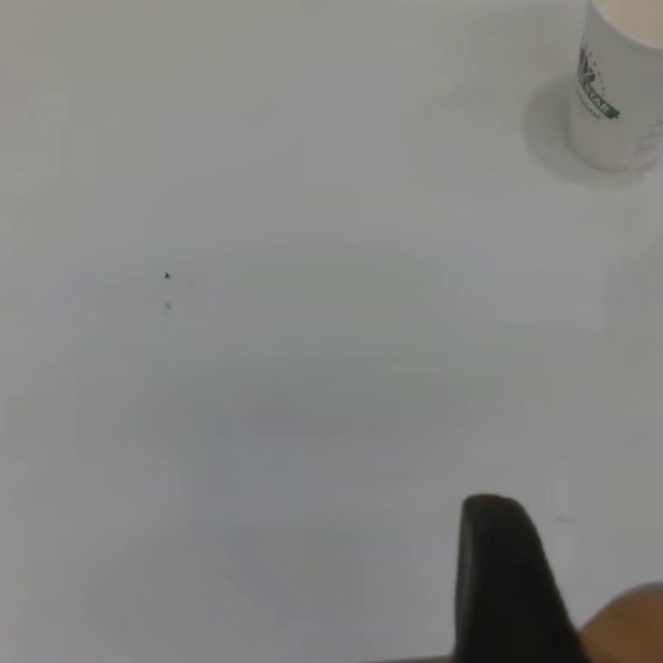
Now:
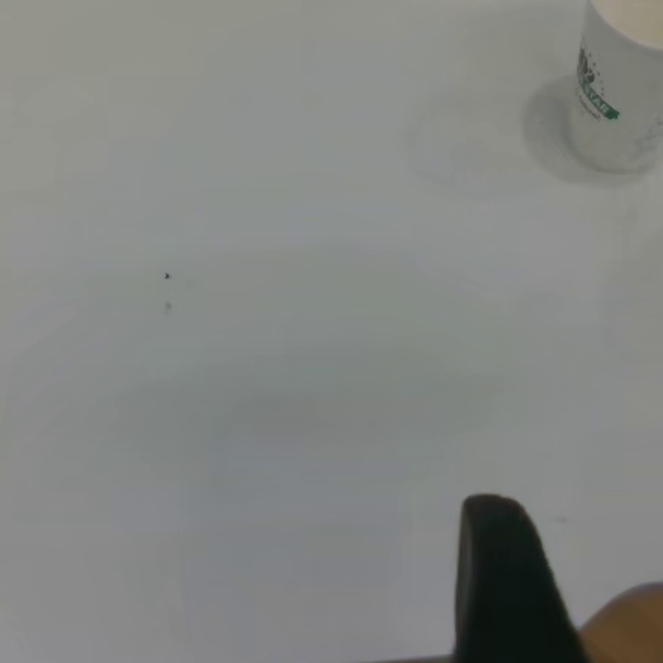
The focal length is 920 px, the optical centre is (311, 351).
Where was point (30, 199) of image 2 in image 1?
[30, 199]
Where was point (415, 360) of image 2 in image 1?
[415, 361]
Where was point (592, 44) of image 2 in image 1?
[593, 43]
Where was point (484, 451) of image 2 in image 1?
[484, 451]
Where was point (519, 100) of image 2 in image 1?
[519, 99]
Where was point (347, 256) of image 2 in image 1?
[347, 256]
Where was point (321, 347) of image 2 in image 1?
[321, 347]
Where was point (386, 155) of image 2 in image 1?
[386, 155]
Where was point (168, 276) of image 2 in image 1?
[167, 275]
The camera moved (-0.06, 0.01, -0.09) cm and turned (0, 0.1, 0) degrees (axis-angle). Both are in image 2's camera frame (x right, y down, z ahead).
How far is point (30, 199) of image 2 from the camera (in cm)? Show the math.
In image 1: (30, 199)
Lens distortion: small
With the camera's turn undone = (30, 199) rotated by (0, -0.1, 0) degrees = (28, 199)
Parallax in x = 28 - 30 = -2 px, too small to triangulate
Depth ≈ 57.6 cm
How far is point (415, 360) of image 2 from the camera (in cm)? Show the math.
In image 1: (415, 361)
Lens distortion: small
With the camera's turn undone = (415, 361) rotated by (0, -0.1, 0) degrees = (413, 361)
Parallax in x = 413 - 415 = -2 px, too small to triangulate
Depth ≈ 51.6 cm
